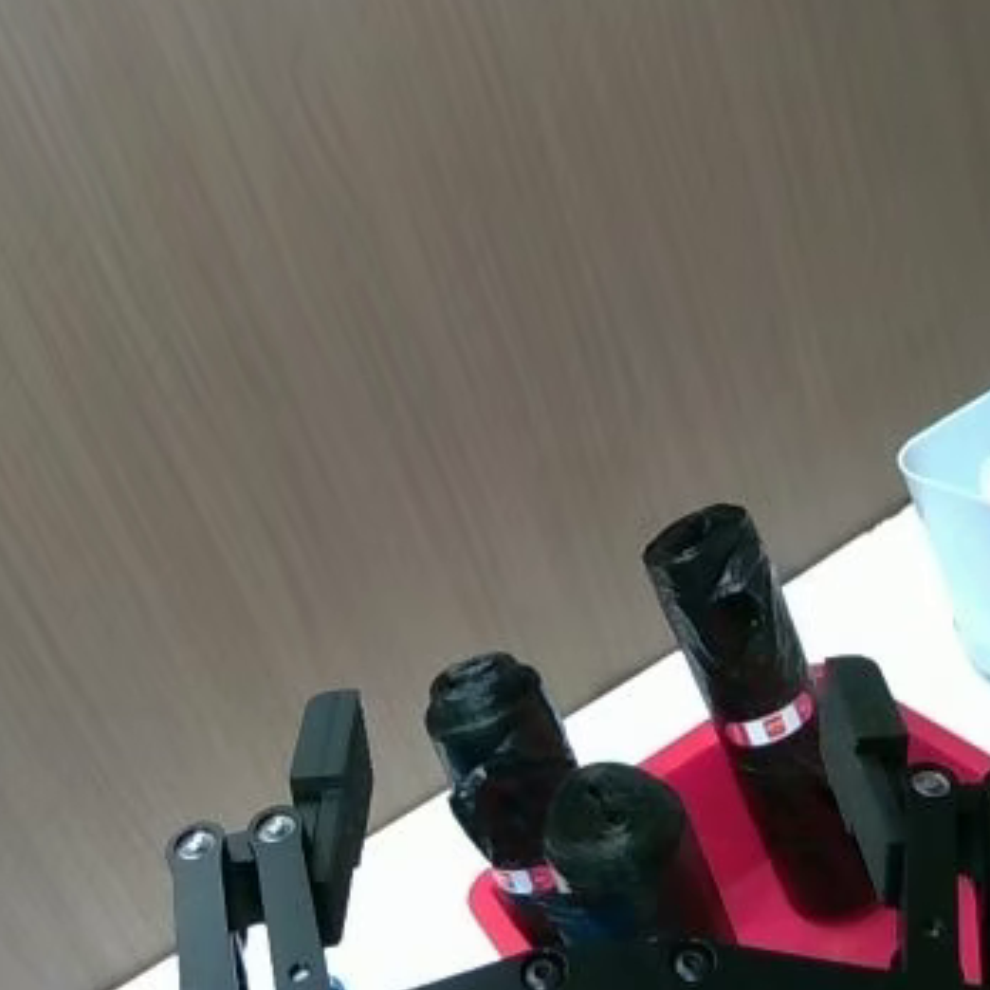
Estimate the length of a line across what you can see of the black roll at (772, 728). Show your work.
True size ≈ 16.3 cm
Edge pixels: (688, 515), (847, 914)
Size in the image = √((847 − 688)² + (914 − 515)²) = 430 px
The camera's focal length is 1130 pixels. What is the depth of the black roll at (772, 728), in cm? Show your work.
Depth = focal length × true size ÷ size in the image = 1130 × 16.3 ÷ 430 = 42.8 cm
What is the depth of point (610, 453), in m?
0.605
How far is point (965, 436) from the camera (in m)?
0.540
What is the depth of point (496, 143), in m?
0.554
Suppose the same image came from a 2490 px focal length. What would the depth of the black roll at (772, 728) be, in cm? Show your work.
Depth = focal length × true size ÷ size in the image = 2490 × 16.3 ÷ 430 = 94.4 cm
